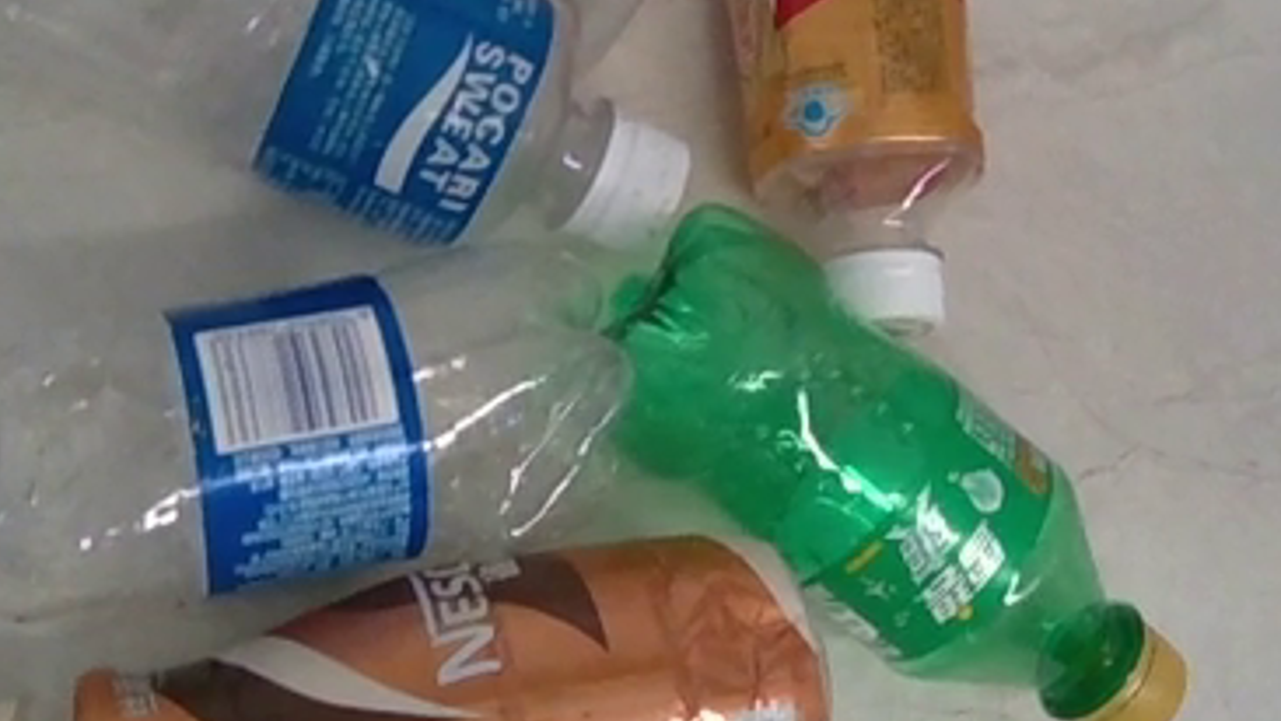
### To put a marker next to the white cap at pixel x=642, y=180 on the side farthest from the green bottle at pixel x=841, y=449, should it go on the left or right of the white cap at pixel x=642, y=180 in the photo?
left

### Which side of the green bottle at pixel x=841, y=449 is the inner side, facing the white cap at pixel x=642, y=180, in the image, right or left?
left

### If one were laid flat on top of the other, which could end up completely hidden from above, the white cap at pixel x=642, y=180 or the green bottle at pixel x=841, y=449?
the white cap

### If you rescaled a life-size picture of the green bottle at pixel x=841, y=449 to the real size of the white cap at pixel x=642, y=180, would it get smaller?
yes

